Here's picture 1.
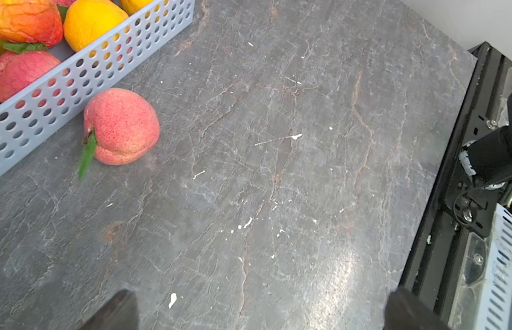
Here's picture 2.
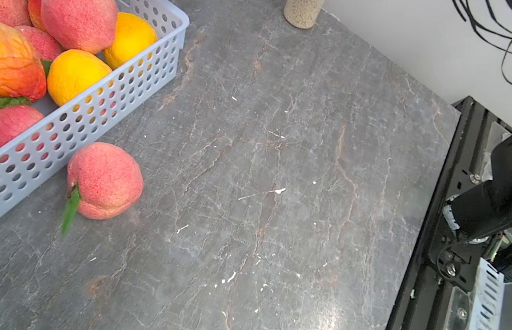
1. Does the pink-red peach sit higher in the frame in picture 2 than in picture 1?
No
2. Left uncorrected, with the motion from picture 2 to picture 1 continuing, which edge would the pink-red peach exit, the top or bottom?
Top
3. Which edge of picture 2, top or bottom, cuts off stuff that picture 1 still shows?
Bottom
